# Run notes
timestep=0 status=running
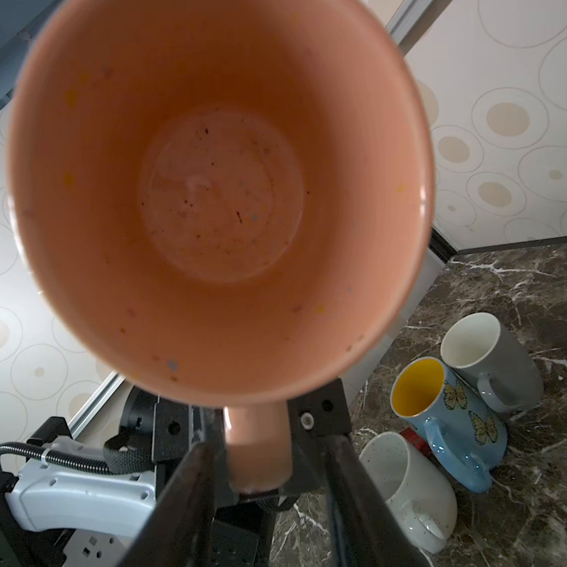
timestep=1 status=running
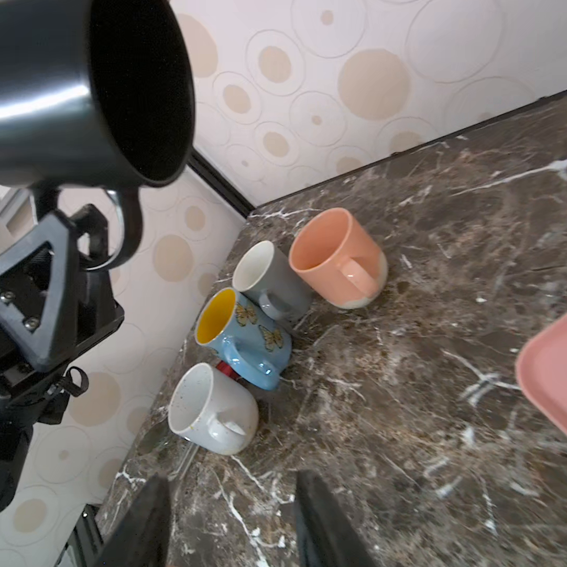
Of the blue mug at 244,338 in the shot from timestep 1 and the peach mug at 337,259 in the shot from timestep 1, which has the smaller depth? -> The peach mug.
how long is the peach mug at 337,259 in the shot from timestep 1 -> 4.8 in.
